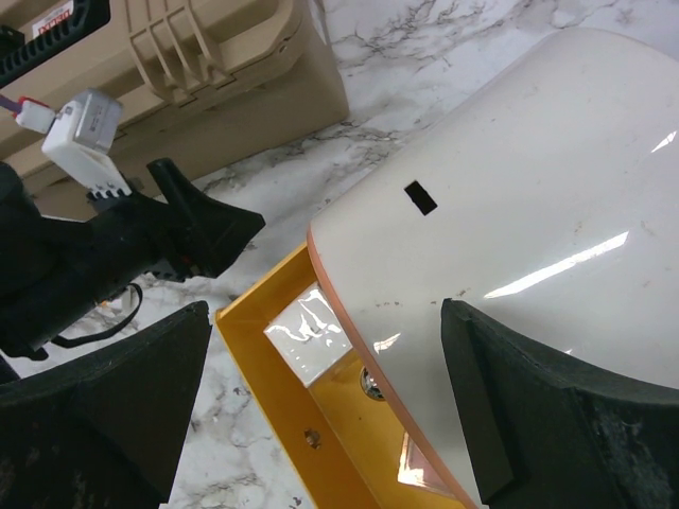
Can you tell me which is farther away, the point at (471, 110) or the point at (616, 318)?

point at (471, 110)

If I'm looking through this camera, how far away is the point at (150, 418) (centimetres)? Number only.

10.3

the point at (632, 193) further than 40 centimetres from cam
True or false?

False.

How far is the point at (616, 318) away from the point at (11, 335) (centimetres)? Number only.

33.1

